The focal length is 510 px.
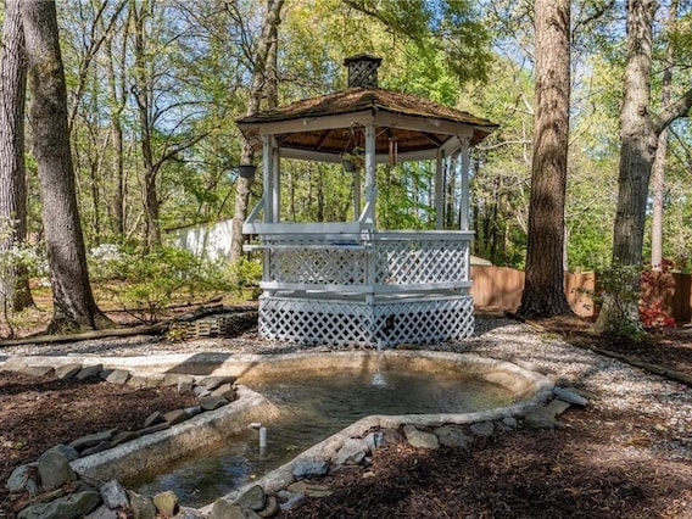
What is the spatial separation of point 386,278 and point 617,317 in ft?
10.4

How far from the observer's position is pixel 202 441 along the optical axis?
11.3ft

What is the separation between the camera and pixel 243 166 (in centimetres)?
870

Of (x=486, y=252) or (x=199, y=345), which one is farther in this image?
(x=486, y=252)

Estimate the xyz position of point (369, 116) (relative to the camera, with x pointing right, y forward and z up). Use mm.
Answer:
(310, 6576, 1860)

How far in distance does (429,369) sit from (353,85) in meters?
4.86

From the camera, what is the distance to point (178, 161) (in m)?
19.0

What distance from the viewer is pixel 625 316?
267 inches

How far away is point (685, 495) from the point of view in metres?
2.49

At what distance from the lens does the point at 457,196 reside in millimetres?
27191

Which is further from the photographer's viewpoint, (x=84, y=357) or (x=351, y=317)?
(x=351, y=317)

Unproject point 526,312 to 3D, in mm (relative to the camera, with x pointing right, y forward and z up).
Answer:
(3129, 8727, -916)

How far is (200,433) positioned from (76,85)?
50.7 feet

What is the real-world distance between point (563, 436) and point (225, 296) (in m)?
9.04

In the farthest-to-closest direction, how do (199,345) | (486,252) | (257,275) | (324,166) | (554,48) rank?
(486,252) > (324,166) > (257,275) > (554,48) > (199,345)

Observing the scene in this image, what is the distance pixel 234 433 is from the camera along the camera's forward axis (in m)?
3.69

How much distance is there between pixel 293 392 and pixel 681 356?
4.57 metres

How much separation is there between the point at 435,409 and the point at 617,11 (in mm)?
10646

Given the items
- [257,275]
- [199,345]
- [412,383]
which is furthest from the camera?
[257,275]

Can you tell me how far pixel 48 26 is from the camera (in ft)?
21.6

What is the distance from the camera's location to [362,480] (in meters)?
2.68

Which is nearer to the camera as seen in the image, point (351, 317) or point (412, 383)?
point (412, 383)

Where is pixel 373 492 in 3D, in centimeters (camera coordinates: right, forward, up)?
(14, 250, -116)
